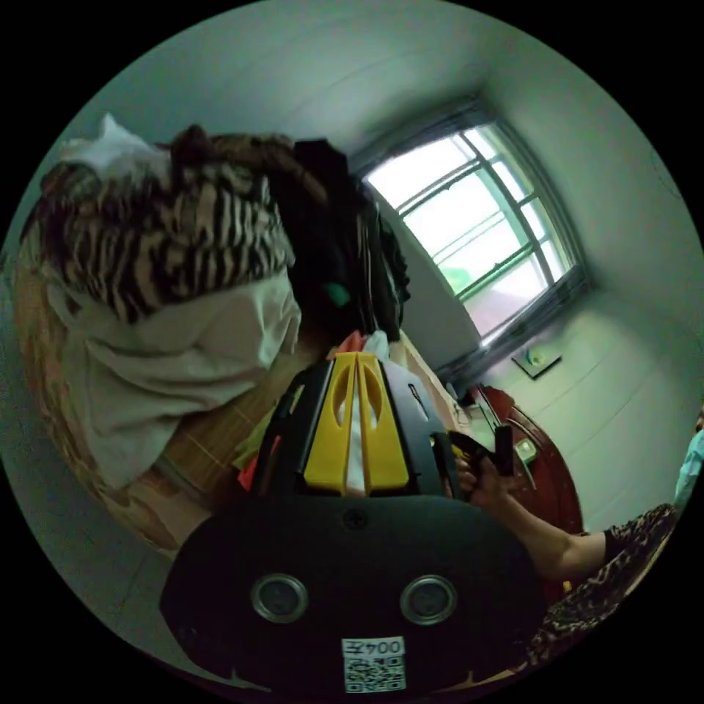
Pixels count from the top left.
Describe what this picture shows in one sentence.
A fisheye view of a room shows a black and yellow gripper in front of a bed piled with clothes and blankets, with a bright window and a person's arm to the right.
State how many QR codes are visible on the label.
One QR code.
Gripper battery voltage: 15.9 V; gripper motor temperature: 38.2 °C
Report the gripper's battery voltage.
15.9 V
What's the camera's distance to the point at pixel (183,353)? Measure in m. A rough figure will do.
0.2 m.
